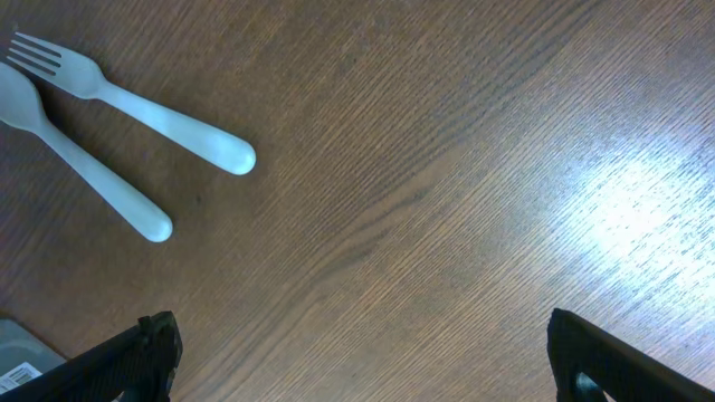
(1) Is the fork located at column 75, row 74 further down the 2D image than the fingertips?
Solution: no
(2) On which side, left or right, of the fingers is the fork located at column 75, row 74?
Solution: left
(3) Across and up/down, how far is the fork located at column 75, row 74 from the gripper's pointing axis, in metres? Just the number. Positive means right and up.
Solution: (-0.17, 0.05)
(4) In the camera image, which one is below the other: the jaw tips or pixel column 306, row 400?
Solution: pixel column 306, row 400
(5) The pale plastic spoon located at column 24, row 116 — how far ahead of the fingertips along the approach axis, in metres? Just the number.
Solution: 0.16
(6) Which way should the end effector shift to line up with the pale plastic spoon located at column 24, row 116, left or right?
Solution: left
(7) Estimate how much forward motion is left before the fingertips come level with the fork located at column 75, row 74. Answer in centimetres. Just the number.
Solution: 16
